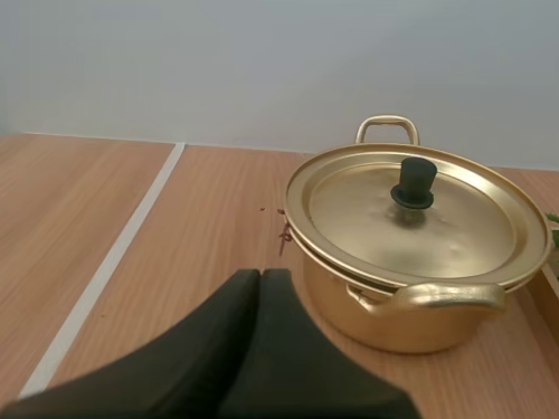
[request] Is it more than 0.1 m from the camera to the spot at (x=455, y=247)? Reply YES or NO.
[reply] YES.
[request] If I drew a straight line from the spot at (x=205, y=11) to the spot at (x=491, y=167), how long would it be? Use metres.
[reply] They're about 0.350 m apart.
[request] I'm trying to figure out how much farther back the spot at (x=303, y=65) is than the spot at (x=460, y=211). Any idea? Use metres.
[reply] Depth difference is 0.157 m.
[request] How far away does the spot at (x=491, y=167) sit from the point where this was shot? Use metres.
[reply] About 0.478 m from the camera.
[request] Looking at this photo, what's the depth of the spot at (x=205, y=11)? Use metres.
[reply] Somewhere near 0.416 m.
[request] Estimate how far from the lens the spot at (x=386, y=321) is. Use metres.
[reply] The camera is 0.241 m from the spot at (x=386, y=321).
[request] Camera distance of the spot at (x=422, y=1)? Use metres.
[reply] Estimated at 0.390 m.
